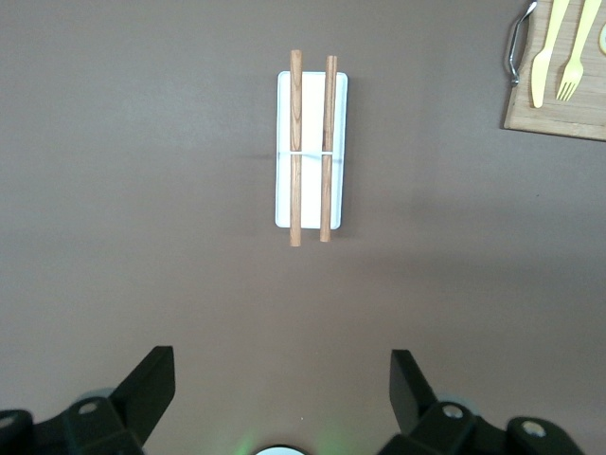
| left or right from the jaws to the white tray located at <312, 114> | Right |
| the white tray located at <312, 114> approach depth from the gripper tips | 0.377 m |
